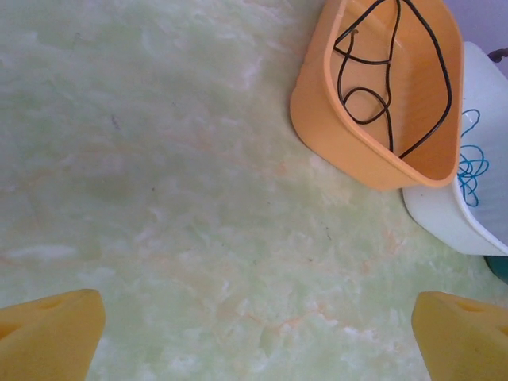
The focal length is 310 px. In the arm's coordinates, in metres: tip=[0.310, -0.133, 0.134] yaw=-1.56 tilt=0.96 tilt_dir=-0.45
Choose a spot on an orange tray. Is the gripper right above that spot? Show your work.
Orange tray: at (353, 147)
Spot straight below the gripper: (156, 288)
Gap right in the image ~ 0.126 m
Gap up in the image ~ 0.107 m
Image right, in the arm's axes = (cos(yaw), sin(yaw)) = (cos(-1.56), sin(-1.56)) = (0.011, -1.000)
Image up, in the arm's axes = (-sin(yaw), cos(yaw)) = (1.000, 0.011)
Move = gap right * image right + gap up * image up = 0.126 * (0.011, -1.000) + 0.107 * (1.000, 0.011) = (0.108, -0.125) m
Target = tip + move = (0.310, -0.133) + (0.108, -0.125) = (0.418, -0.258) m
Distance to move = sqrt(0.108**2 + (-0.125)**2) = 0.165 m
Lined up (within 0.02 m)? 0.165 >= 0.02, so no
